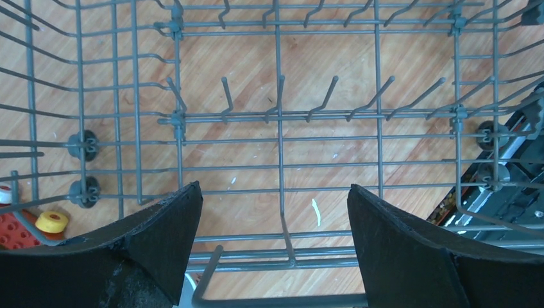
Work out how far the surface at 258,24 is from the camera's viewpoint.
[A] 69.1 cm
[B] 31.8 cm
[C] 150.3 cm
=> [B]
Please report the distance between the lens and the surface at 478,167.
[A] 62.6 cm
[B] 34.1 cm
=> [B]
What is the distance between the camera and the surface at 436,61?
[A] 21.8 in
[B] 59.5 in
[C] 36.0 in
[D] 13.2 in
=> [D]
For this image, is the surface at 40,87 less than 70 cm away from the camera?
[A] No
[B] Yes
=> [B]
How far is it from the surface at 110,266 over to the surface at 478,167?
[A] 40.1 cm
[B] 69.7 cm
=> [A]
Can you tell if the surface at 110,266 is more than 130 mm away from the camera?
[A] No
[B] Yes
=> [A]
